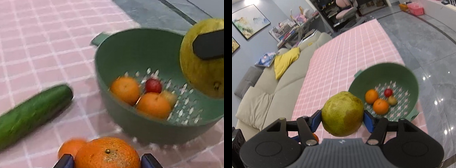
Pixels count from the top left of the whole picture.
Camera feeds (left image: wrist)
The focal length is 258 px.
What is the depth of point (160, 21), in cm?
145.5
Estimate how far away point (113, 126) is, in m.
0.357
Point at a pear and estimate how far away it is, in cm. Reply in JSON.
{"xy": [218, 73], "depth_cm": 16.7}
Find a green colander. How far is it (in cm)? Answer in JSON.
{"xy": [129, 51], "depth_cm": 40.5}
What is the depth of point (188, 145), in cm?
35.1
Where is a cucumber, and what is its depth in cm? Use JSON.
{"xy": [23, 124], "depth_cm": 30.8}
